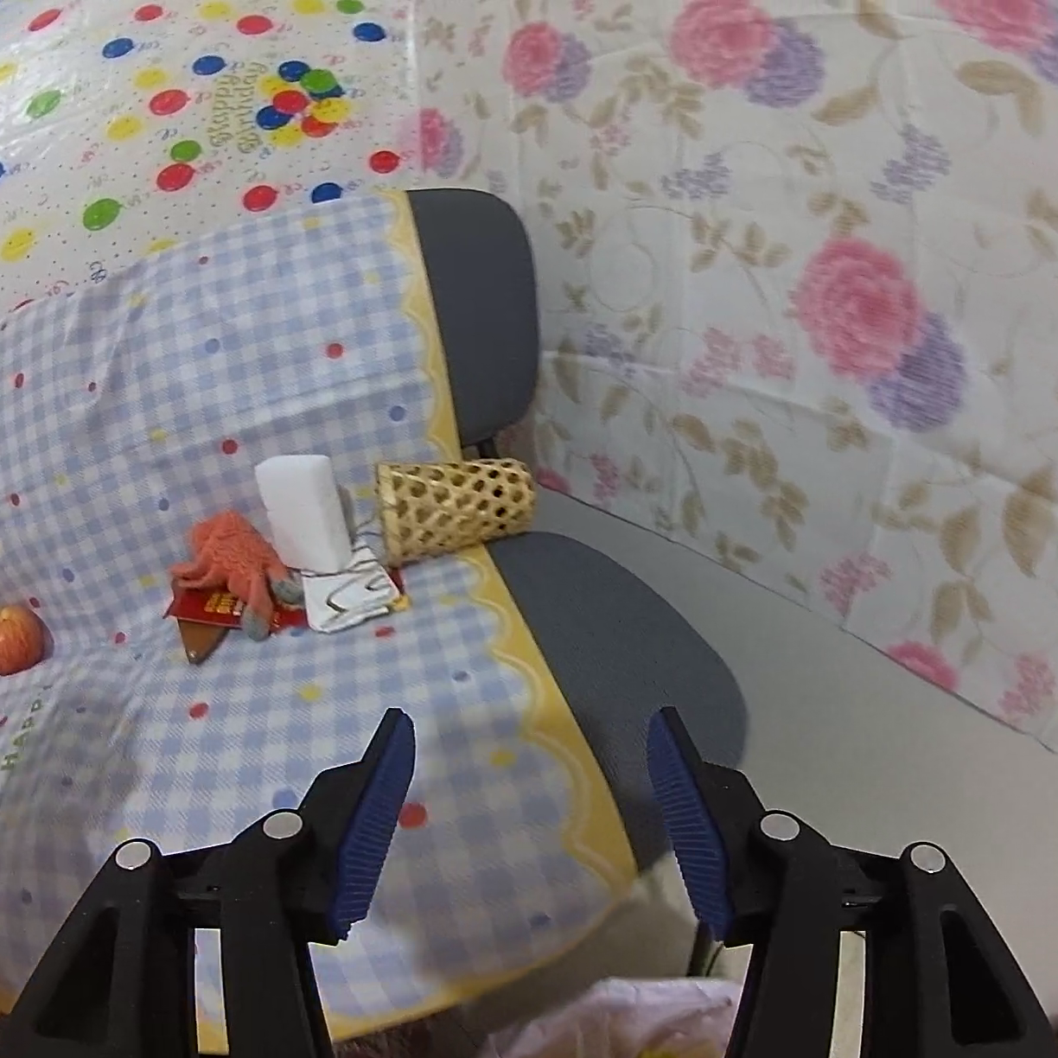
A ruler laid along the woven basket would read about 132 millimetres.
To grasp the woven basket, the gripper must open about 75 millimetres.
The scene depth at the woven basket is 431 millimetres.
